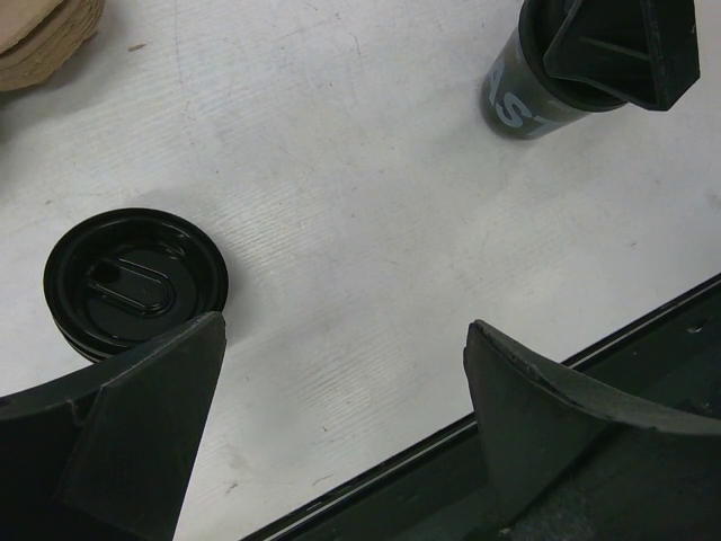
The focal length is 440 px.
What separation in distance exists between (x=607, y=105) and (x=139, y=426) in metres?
0.279

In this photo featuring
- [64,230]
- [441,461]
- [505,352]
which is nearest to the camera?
[505,352]

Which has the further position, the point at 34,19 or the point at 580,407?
the point at 34,19

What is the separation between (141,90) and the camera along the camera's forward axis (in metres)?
0.310

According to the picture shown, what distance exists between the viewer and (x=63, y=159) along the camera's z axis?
11.85 inches

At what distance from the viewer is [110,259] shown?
247mm

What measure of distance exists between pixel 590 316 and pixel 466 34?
0.803 ft

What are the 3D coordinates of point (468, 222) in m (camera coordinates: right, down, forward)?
(0.085, -0.041, 0.341)

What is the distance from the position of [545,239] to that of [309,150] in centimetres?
19.7

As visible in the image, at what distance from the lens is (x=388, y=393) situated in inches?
12.95

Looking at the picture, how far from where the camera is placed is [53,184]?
300 mm

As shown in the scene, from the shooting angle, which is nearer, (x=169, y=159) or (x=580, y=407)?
(x=580, y=407)

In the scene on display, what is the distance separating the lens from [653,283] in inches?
14.29

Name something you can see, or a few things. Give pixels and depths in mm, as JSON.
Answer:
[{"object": "coffee cup", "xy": [516, 98], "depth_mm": 283}, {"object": "flat black lid", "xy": [135, 282], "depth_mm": 249}]

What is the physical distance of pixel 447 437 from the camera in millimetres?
335

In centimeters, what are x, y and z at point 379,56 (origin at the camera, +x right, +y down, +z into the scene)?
(1.6, -16.7, 33.6)

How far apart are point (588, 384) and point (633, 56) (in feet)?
0.562

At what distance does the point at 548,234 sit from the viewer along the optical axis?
351 millimetres
